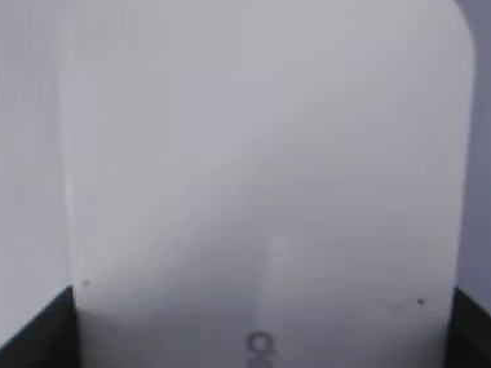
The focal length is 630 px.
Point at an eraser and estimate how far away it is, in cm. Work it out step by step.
Location: (262, 230)
Endpoints: (71, 242), (458, 242)
Size in pixels = 458 - 71 = 387 px
Actual size: about 6.0 cm
Depth = focal length * actual size / size in pixels = 630 * 6.0 / 387 = 9.8 cm
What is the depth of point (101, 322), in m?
0.10
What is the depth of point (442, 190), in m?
0.10
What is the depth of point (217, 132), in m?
0.09
